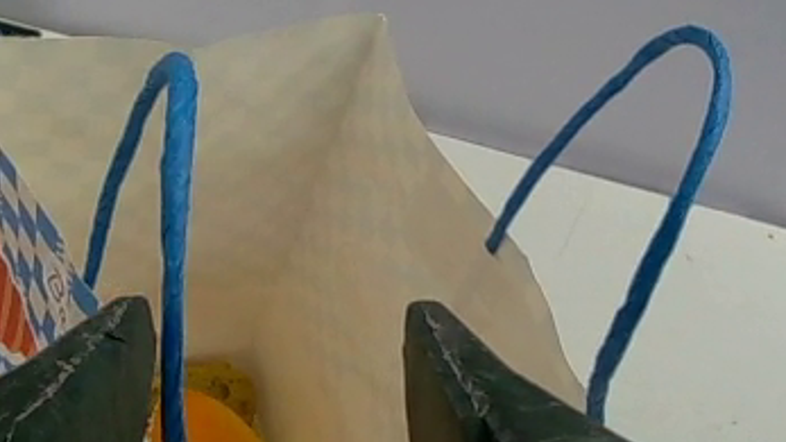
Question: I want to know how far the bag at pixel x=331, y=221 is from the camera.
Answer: Looks like 37.1 centimeters.

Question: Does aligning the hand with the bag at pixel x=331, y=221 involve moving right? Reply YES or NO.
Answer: YES

